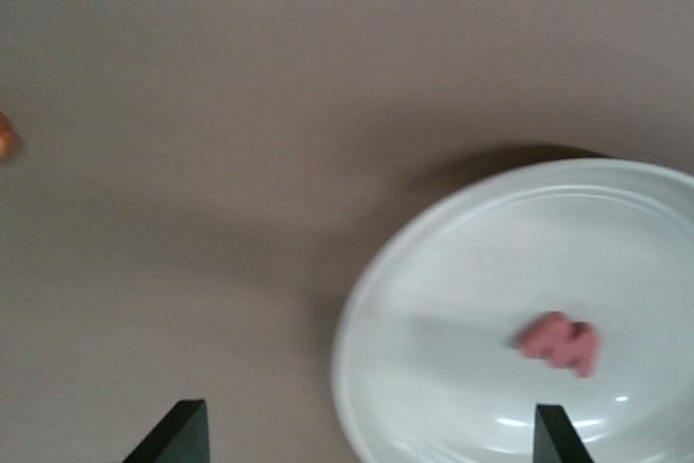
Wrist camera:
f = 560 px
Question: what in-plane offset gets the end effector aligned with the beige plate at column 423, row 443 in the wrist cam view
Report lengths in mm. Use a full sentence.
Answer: Getting the TCP in line with the beige plate at column 423, row 443 takes 18 millimetres to the right and 66 millimetres down.

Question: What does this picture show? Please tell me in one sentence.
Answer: A slightly blurry view past two dark gripper fingers shows a pink M-shaped piece on a shiny white dish, on a plain greyish-brown surface, with a small part of an orange-brown object at the left edge.

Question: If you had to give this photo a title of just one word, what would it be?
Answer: Plate

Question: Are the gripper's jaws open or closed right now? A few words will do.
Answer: They are open.

